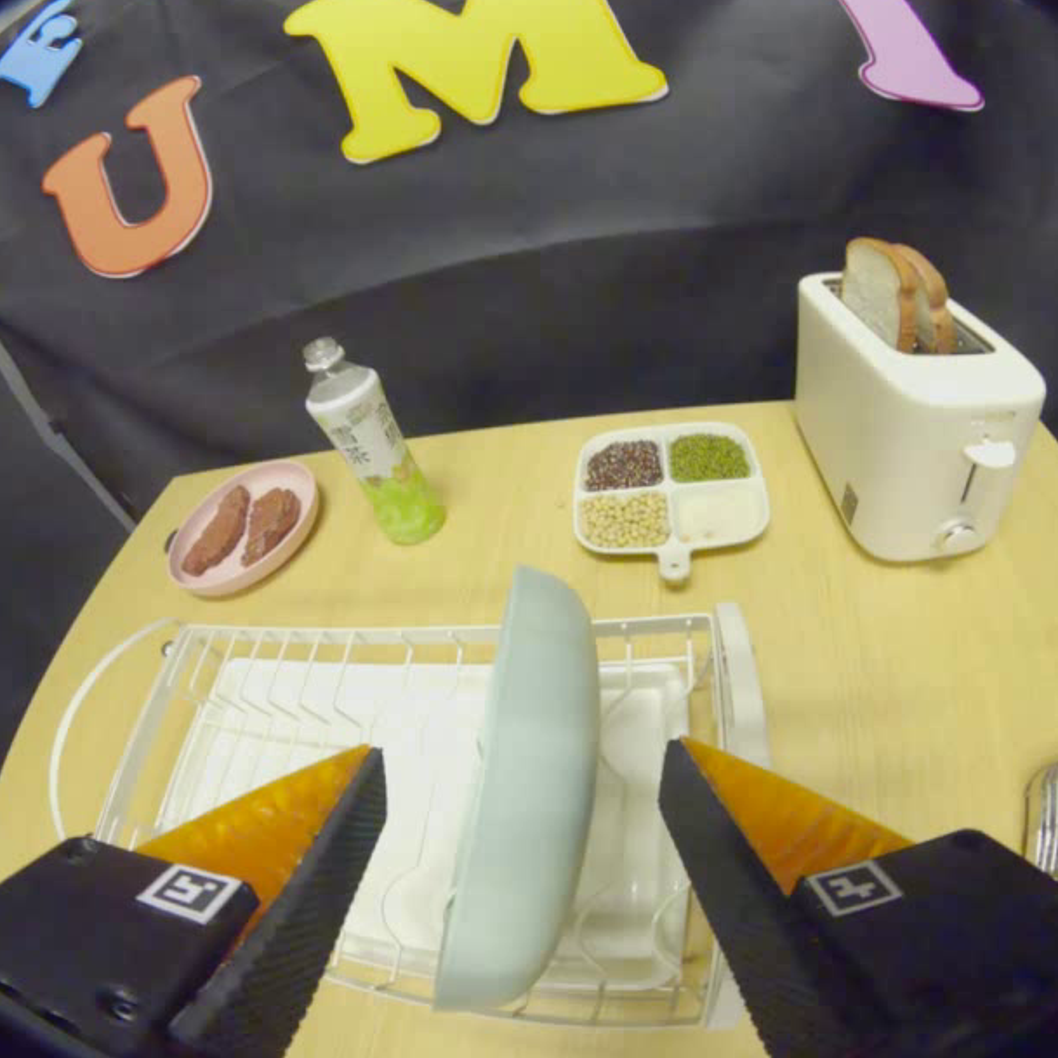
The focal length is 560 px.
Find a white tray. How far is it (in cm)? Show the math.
Location: (671, 490)
Opposite edges: (572, 513), (767, 493)
Span in the image = sqrt((767 - 572)^2 + (513 - 493)^2) = 196 px
True span: about 17.4 cm
Distance from the camera = focal length * true span / span in the image = 560 * 17.4 / 196 = 49.7 cm
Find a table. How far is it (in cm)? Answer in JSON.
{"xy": [930, 676], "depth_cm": 30.0}
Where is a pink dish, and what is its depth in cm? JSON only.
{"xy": [247, 525], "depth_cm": 57.5}
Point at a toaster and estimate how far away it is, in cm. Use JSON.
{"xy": [916, 416], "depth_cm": 27.8}
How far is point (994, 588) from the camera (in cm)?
33.3
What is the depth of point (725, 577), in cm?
41.1
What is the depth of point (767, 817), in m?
0.096
